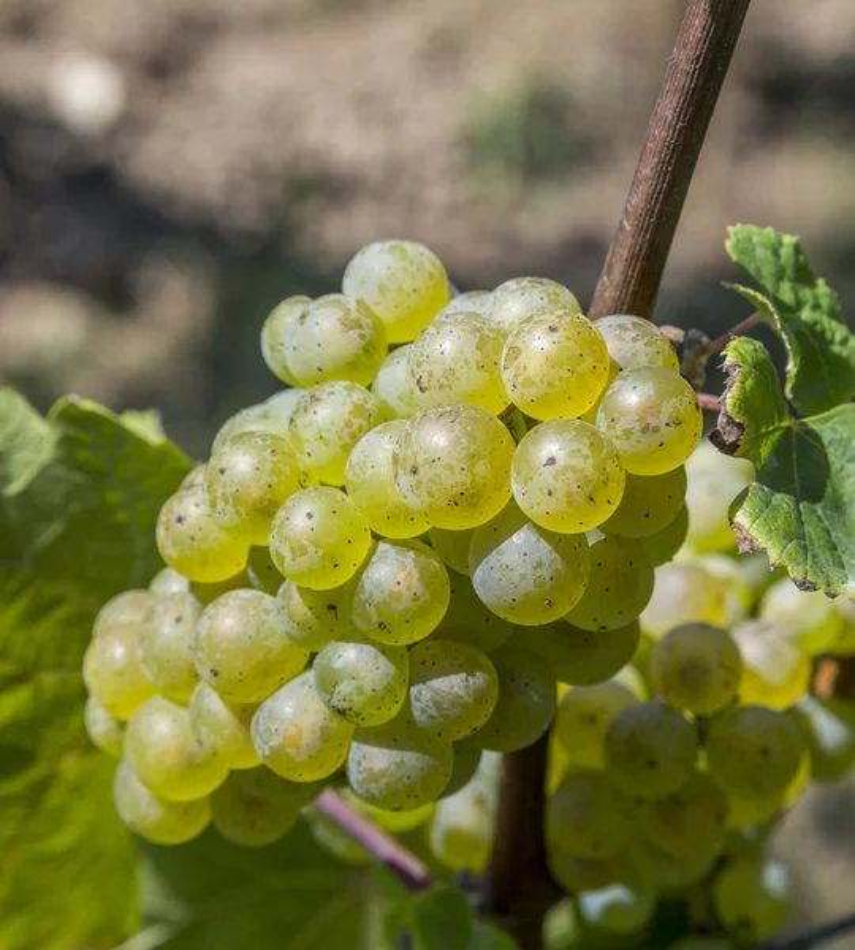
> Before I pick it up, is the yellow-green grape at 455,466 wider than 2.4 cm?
nope
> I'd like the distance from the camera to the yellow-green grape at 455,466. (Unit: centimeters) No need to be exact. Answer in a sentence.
The yellow-green grape at 455,466 sits about 20 cm away.
